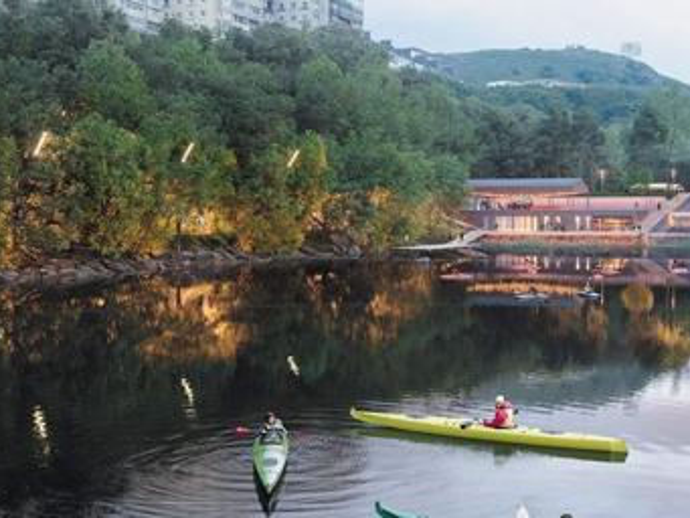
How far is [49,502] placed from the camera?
86.0 ft

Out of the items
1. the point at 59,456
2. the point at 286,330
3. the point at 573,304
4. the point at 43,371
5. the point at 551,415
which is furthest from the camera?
the point at 573,304

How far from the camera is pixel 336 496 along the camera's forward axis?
26712 millimetres

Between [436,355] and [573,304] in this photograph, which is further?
[573,304]

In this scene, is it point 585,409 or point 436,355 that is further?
point 436,355

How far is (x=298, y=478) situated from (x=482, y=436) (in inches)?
246

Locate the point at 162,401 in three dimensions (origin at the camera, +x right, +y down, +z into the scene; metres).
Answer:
(-6.12, 4.80, 37.31)

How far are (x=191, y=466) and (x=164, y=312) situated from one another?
111 feet

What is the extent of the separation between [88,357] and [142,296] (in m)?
24.7

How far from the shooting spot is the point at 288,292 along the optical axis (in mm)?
74775

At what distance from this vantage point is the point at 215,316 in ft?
199

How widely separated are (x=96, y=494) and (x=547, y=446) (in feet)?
41.0

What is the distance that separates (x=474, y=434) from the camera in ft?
104

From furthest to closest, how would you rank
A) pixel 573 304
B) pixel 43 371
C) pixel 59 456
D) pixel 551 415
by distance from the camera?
1. pixel 573 304
2. pixel 43 371
3. pixel 551 415
4. pixel 59 456

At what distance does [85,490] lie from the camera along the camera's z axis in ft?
88.7

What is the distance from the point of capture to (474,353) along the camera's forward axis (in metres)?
48.9

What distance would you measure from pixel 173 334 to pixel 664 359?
22.8 metres

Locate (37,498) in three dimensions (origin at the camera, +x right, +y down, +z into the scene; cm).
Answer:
(-736, 574, 2660)

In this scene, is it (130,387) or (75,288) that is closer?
(130,387)

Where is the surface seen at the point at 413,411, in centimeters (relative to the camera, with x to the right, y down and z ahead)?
(227, 504, 3640)

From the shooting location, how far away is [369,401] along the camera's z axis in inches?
1487

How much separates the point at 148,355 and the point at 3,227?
119ft

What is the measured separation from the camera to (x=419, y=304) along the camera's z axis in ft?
225
